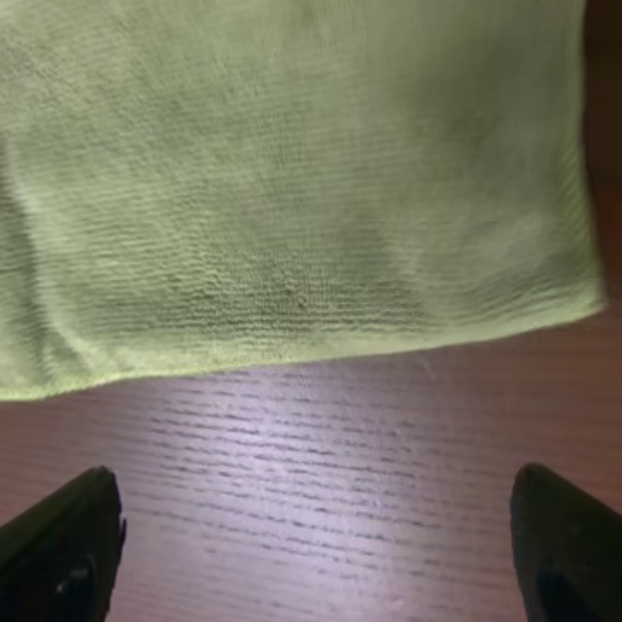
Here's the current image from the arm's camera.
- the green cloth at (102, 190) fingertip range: 107 mm
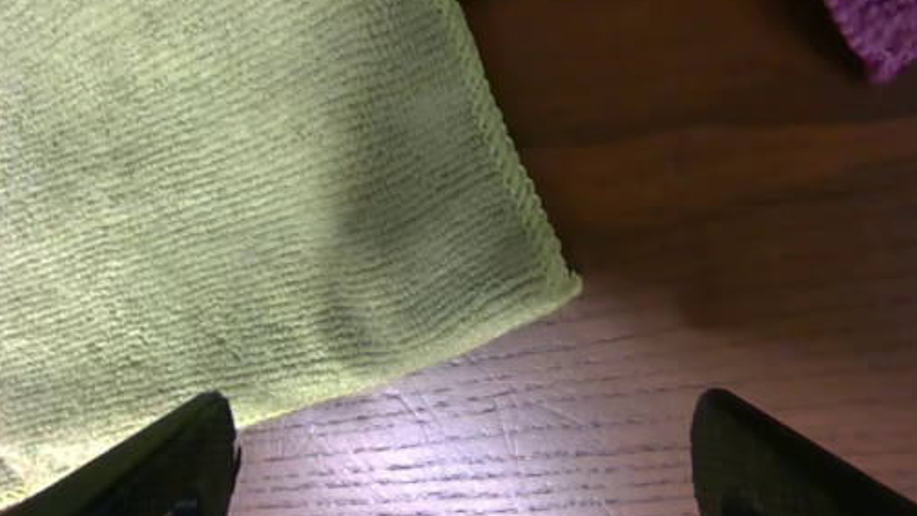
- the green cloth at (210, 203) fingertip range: 72 mm
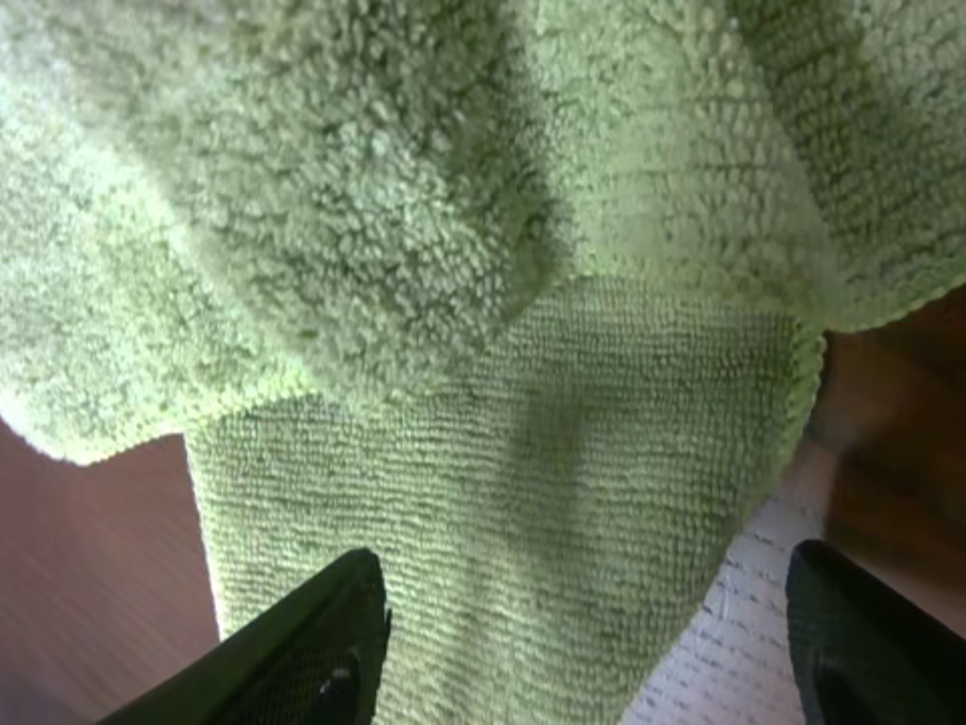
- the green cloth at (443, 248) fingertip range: 53 mm
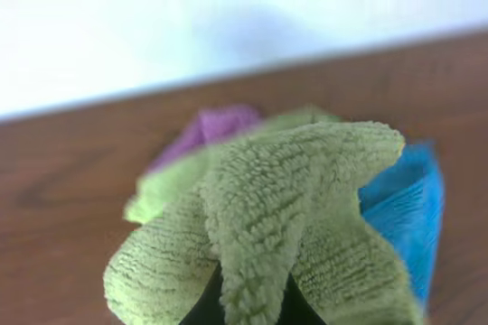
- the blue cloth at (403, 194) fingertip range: 213 mm
